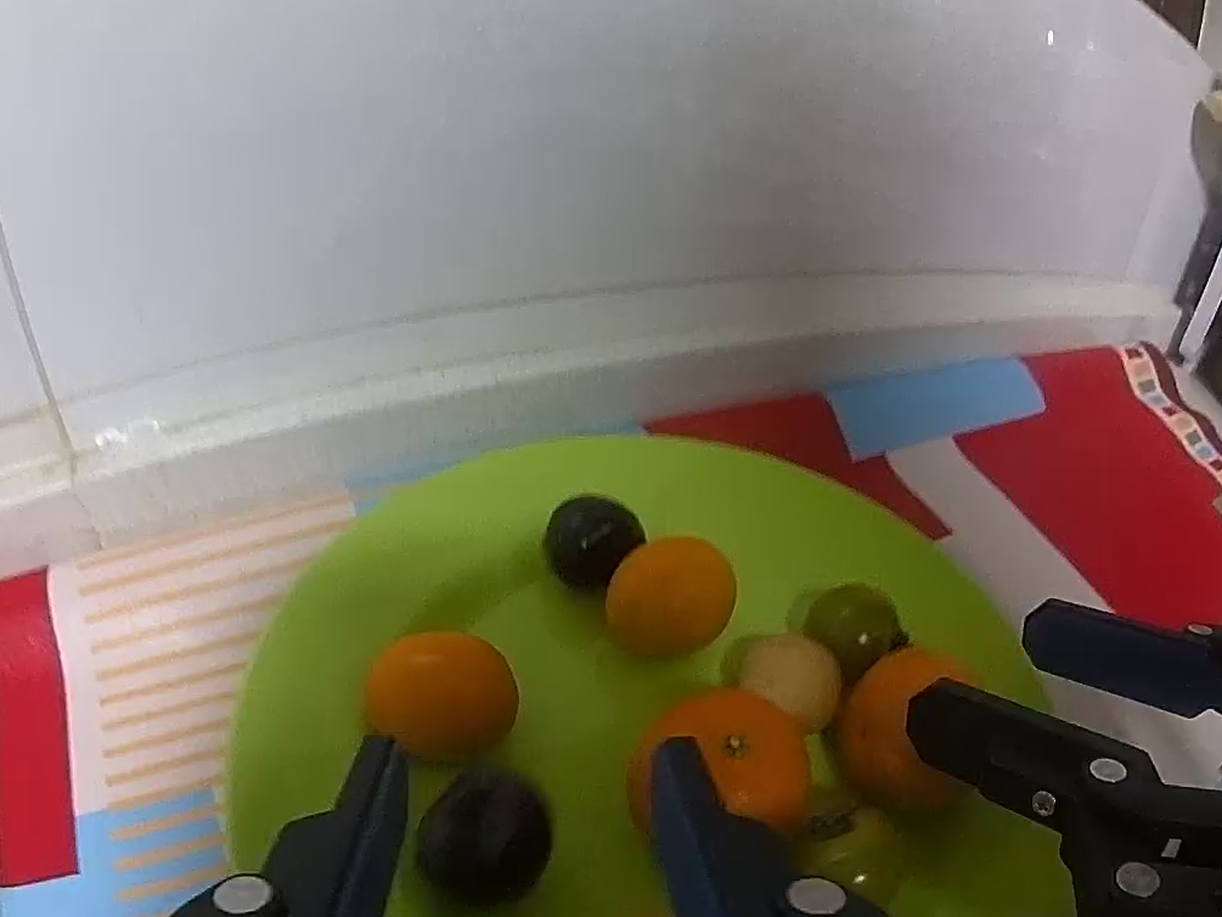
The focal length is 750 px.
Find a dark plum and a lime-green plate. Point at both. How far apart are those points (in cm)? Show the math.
Dark plum: at (483, 834), depth: about 14.3 cm
Lime-green plate: at (342, 664), depth: about 18.3 cm
Gap across the image: about 4.8 cm
Depth gap = 18.3 - 14.3 = 4.0 cm
Total distance = sqrt(gap across the image^2 + depth gap^2) = sqrt(4.8^2 + 4.0^2) = 6.2 cm
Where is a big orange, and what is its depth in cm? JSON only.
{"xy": [885, 740], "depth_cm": 15.9}
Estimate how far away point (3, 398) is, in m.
0.18
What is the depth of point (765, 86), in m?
0.20
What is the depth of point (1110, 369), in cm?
34.9
